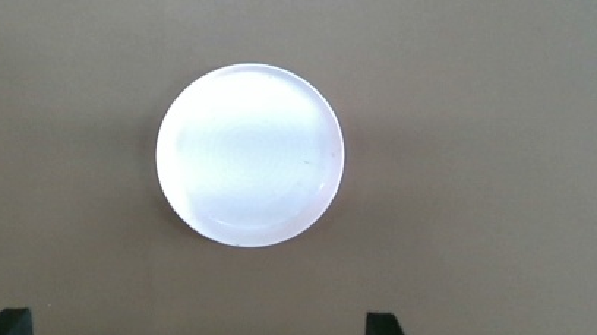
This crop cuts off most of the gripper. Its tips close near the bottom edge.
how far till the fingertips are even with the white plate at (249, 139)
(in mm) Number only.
408
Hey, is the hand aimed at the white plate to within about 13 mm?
no
